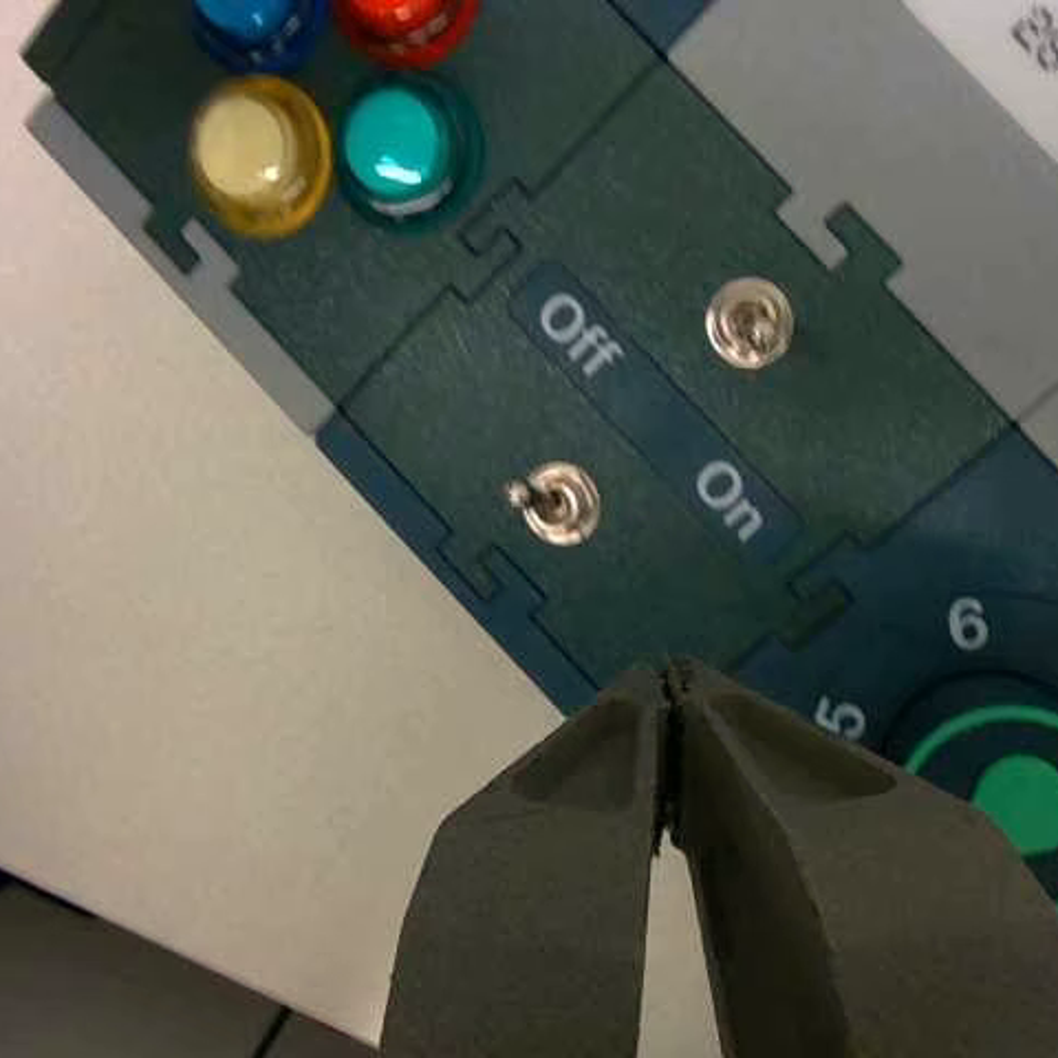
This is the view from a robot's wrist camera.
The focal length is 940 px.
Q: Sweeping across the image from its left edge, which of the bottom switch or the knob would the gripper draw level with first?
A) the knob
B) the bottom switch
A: B) the bottom switch
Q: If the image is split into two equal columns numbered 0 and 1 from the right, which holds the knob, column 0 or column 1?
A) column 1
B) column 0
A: B) column 0
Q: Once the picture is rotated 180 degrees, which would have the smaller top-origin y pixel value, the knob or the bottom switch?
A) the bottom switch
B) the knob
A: B) the knob
